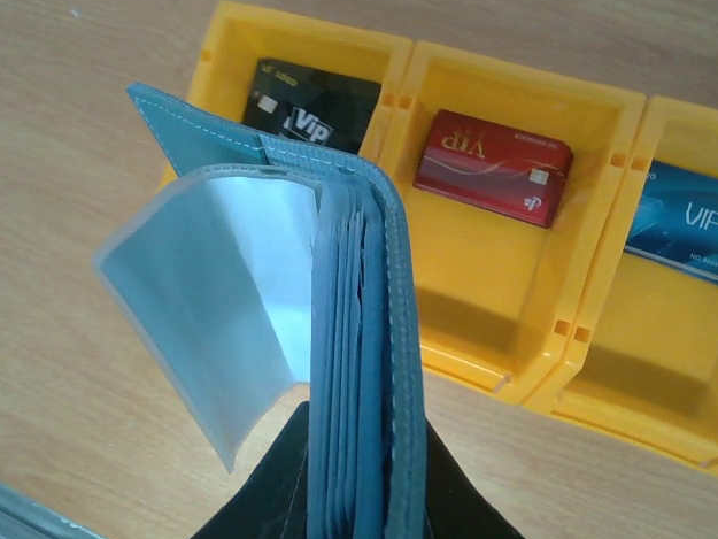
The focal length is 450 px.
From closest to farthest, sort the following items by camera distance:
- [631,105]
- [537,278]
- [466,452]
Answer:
1. [631,105]
2. [537,278]
3. [466,452]

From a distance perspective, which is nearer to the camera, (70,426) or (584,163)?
(584,163)

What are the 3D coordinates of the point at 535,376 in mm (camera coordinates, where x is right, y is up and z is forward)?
(96, -58, 245)

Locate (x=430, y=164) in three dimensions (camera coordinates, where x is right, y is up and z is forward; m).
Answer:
(0.047, 0.069, 0.299)

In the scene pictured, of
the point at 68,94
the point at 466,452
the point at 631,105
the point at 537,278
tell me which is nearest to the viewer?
the point at 631,105

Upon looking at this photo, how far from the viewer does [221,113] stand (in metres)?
0.280

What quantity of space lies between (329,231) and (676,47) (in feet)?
1.054

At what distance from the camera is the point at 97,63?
359 mm

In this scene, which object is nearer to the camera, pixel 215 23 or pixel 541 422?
pixel 215 23

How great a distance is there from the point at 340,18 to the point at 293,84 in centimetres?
7.6

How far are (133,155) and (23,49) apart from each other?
141 mm

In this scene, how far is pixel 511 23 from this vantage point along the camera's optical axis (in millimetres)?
304

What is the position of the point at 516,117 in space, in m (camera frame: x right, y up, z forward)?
(0.096, 0.092, 0.273)

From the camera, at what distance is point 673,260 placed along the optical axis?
275 millimetres

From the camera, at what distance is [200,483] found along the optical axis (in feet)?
1.130

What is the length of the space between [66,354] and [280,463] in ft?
1.243

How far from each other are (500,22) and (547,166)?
0.354 ft

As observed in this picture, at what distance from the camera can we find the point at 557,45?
0.299 metres

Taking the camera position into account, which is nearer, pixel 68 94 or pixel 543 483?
pixel 543 483

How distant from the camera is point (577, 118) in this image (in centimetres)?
25.0

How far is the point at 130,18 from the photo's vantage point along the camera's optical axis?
354mm

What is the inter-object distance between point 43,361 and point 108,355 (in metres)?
0.063

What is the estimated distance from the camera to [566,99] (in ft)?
0.771
